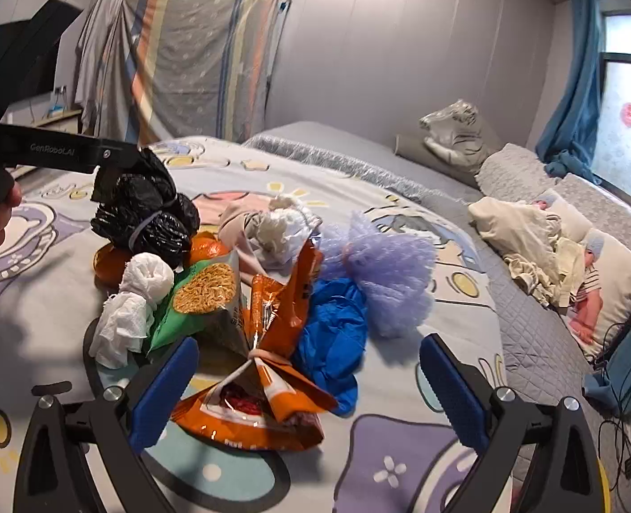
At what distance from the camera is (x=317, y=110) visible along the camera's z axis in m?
2.020

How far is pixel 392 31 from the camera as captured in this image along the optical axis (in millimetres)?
1542

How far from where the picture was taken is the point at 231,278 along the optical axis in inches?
6.84

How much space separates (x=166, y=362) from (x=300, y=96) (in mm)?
2327

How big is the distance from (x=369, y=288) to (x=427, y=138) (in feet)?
6.458

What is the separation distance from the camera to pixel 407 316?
0.196 metres

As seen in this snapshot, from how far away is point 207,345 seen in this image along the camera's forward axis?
0.557ft

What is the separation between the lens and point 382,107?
190.9 centimetres

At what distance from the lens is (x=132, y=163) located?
17.3 centimetres

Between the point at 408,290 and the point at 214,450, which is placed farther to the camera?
the point at 408,290

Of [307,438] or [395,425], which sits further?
[395,425]

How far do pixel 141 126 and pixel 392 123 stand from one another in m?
2.044

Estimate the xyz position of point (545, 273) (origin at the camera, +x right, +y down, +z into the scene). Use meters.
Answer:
(0.751, 0.053, 0.657)

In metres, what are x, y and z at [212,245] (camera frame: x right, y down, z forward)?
(-0.084, -0.009, 0.212)

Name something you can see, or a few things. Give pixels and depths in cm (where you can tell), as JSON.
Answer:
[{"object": "orange snack wrapper", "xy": [261, 396]}, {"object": "blue glove", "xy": [332, 338], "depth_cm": 16.7}, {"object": "knotted black plastic bag", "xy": [149, 217], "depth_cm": 17.6}, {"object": "green noodle packet", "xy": [203, 297], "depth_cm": 15.9}]

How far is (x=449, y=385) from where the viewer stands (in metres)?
0.080

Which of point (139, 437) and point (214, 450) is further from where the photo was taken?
point (214, 450)

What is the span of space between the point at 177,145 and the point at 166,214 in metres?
0.428
